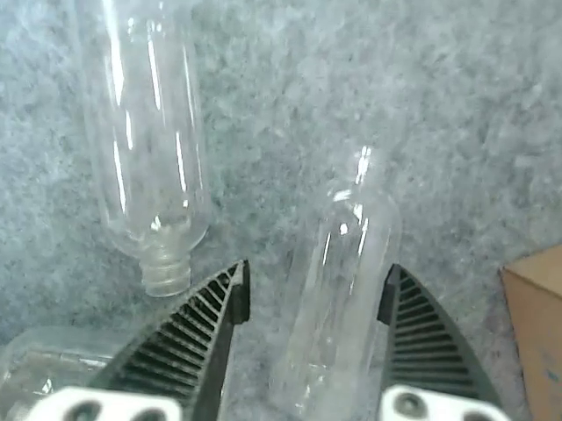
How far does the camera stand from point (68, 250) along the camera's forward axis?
0.178 m

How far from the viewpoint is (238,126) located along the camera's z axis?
0.176m

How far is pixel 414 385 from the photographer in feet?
0.262

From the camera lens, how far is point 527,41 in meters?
0.181

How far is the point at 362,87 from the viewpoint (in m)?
0.178

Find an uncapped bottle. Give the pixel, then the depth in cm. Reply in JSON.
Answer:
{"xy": [338, 290], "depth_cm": 19.3}

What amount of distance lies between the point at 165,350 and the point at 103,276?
10.4cm

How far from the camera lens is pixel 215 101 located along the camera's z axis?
173 millimetres

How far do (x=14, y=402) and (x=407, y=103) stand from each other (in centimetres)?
22.9

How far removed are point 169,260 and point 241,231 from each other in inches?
1.37

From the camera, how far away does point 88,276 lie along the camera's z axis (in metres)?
0.181

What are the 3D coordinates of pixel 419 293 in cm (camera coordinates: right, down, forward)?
(3.7, 2.3, 11.2)

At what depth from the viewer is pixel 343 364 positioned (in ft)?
0.656

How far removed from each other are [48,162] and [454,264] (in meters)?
0.192

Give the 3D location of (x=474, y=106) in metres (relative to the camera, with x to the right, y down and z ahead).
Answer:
(0.086, -0.049, 0.184)
